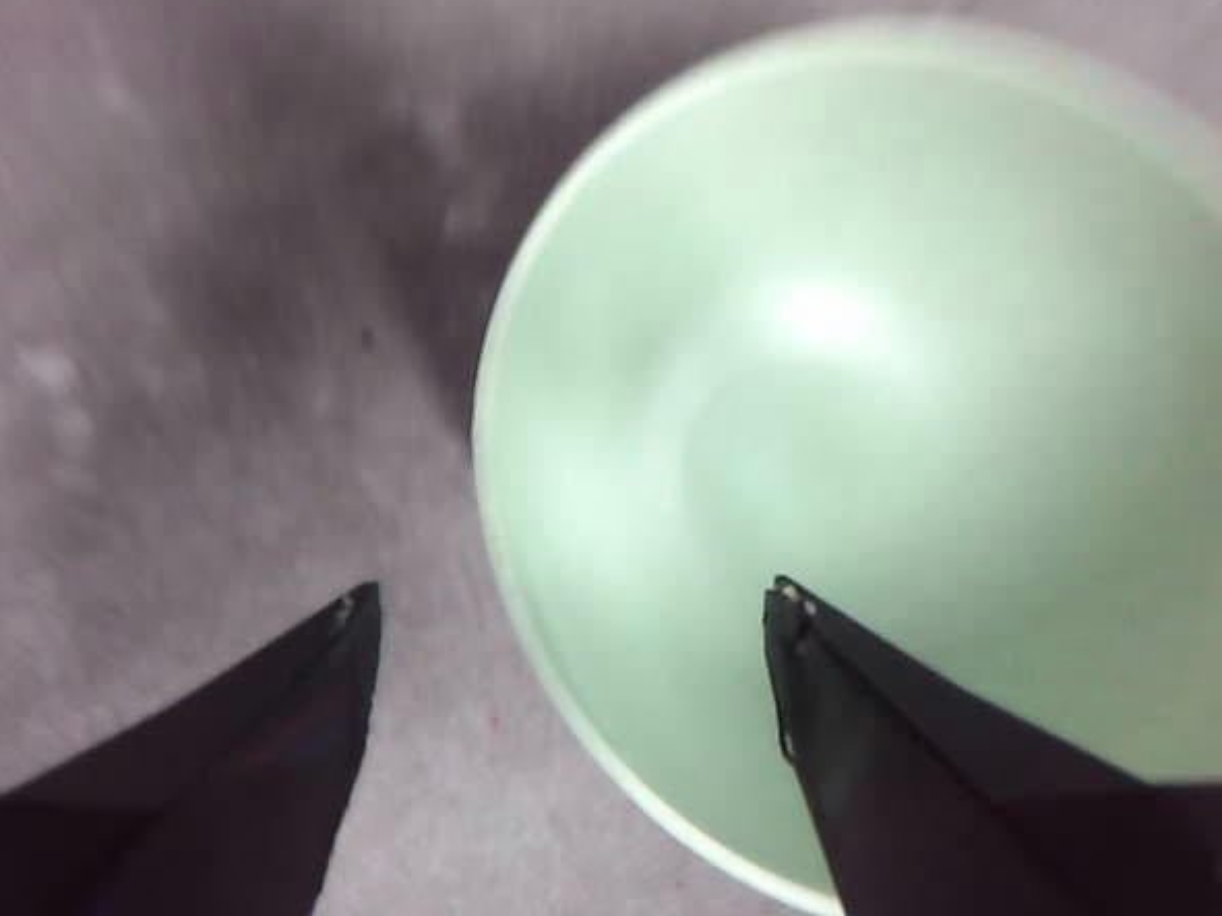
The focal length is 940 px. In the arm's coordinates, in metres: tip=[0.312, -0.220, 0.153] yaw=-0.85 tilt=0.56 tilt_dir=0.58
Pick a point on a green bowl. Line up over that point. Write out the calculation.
Green bowl: at (861, 321)
Spot straight below the gripper: (536, 608)
Error right in the picture ≈ 0.086 m
Error up in the picture ≈ 0.075 m
Picture right, in the arm's axes = (cos(yaw), sin(yaw)) = (cos(-0.85), sin(-0.85)) = (0.660, -0.751)
Picture up, in the arm's axes = (-sin(yaw), cos(yaw)) = (0.751, 0.660)
Move = error right · picture right + error up · picture up = 0.086 · (0.660, -0.751) + 0.075 · (0.751, 0.660) = (0.113, -0.015) m
Goal = tip + move = (0.312, -0.220) + (0.113, -0.015) = (0.425, -0.235) m
Distance to move = √(0.113² + (-0.015)²) = 0.114 m
Lined up to begin with (within 0.02 m)? 0.114 ≥ 0.02, so no
